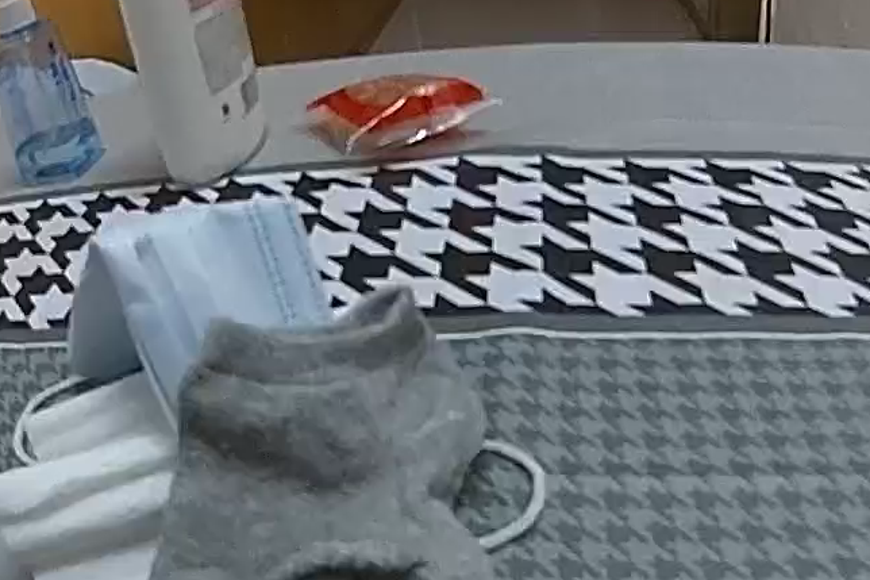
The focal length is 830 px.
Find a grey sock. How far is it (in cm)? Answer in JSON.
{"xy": [315, 550], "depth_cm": 15.4}
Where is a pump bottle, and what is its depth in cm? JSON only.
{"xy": [188, 10], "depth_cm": 32.7}
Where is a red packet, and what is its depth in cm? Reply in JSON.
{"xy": [400, 104], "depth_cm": 35.2}
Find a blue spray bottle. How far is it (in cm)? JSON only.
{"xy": [30, 88], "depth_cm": 38.8}
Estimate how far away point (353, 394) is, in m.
0.187
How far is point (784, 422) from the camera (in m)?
0.208
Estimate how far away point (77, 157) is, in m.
0.417
